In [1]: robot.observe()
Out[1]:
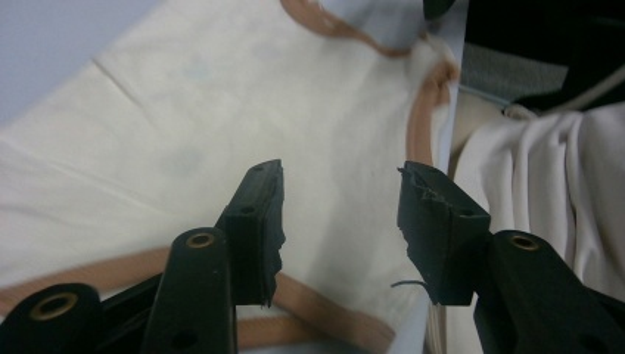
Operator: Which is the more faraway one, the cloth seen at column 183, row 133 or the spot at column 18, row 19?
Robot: the spot at column 18, row 19
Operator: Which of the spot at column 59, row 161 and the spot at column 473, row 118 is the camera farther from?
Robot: the spot at column 473, row 118
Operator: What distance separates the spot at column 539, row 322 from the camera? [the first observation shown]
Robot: 4.9 cm
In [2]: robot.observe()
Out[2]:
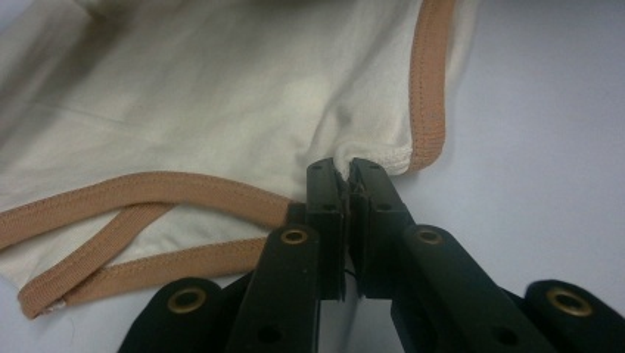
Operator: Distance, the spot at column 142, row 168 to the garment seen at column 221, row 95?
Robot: 4.2 cm
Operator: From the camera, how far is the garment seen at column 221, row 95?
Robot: 12.9 cm
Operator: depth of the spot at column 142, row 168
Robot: 11.3 cm
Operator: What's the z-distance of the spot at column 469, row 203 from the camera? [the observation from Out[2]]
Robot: 10.7 cm
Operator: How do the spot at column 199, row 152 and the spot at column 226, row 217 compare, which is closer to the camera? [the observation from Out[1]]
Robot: the spot at column 226, row 217
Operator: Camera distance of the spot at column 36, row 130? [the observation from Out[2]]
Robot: 13.0 cm
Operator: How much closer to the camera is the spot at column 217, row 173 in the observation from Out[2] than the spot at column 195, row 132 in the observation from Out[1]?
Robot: 7.3 cm
